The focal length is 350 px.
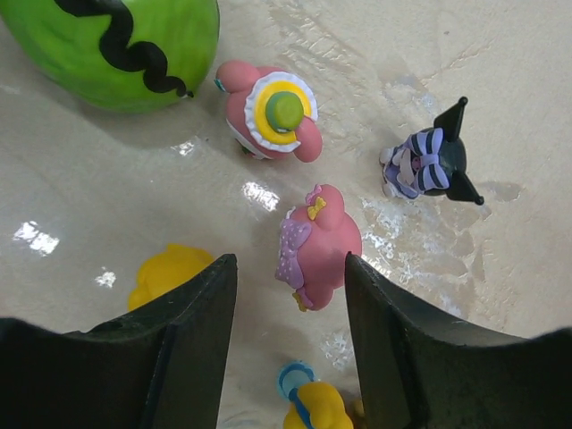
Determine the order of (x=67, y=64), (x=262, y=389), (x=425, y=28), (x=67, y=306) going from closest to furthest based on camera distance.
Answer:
(x=67, y=64), (x=67, y=306), (x=262, y=389), (x=425, y=28)

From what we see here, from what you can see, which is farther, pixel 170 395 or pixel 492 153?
pixel 492 153

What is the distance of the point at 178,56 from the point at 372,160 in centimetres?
12.7

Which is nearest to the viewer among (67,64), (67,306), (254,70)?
(67,64)

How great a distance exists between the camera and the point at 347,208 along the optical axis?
0.213 metres

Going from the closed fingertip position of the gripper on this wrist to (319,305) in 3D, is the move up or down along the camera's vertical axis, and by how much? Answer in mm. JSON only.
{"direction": "down", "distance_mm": 21}

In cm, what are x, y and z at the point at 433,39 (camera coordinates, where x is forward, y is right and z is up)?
(22.6, 9.1, 11.7)

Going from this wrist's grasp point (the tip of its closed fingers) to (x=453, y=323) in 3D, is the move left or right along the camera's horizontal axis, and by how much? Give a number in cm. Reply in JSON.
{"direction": "right", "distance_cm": 3.7}

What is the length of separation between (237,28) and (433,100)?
129mm

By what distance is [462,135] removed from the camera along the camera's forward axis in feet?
0.755

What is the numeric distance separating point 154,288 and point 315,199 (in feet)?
0.255

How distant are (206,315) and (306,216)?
7.2cm

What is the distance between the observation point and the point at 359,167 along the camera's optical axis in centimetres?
21.5

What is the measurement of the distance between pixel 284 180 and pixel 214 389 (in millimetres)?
124

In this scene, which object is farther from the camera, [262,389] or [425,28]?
[425,28]

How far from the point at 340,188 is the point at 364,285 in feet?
0.358

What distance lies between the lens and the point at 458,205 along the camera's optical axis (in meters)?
0.230

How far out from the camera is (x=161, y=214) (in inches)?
7.50

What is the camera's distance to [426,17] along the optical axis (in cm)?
22.5

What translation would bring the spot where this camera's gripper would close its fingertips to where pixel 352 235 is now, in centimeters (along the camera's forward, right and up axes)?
(1.1, 2.8, 1.1)

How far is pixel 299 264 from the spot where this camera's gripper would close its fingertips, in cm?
0.5

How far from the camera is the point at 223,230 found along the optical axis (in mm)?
198

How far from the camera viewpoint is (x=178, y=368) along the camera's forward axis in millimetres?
76

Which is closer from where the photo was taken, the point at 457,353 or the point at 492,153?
the point at 457,353

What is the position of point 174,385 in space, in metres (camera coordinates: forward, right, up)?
(0.074, -0.025, -0.035)

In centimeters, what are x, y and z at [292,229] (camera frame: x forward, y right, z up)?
(15.4, 0.0, -0.4)

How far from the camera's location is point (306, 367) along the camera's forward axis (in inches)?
8.12
